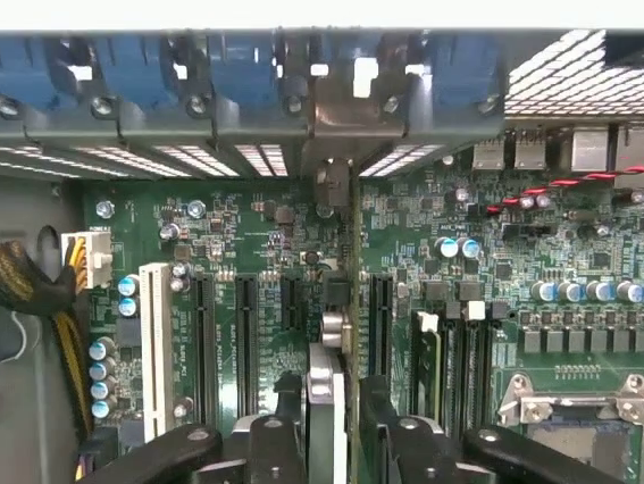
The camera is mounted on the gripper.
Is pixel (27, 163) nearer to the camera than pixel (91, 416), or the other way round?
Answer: Pixel (27, 163)
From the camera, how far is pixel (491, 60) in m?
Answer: 0.081 m
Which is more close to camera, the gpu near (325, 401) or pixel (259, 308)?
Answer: The gpu near (325, 401)
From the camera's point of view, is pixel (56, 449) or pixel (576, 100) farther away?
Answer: Pixel (56, 449)
